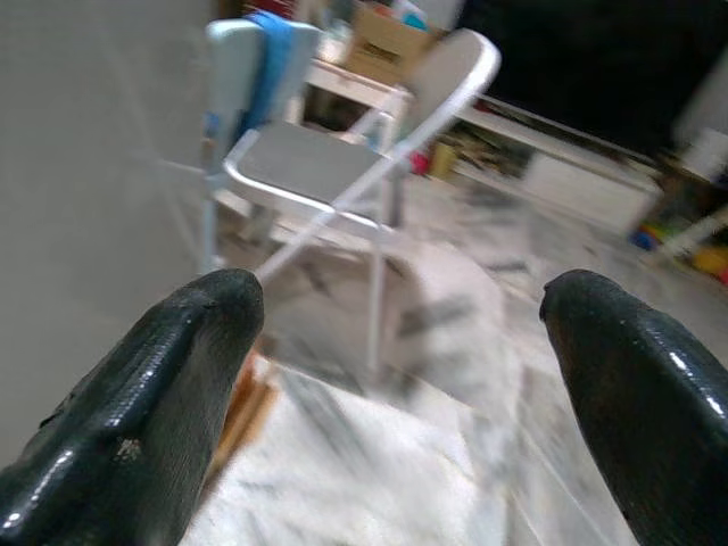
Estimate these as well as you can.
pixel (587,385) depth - 3.4 inches
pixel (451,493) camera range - 37.9 inches
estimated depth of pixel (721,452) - 2.3 inches
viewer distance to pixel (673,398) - 2.5 inches
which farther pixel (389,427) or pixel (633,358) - Pixel (389,427)
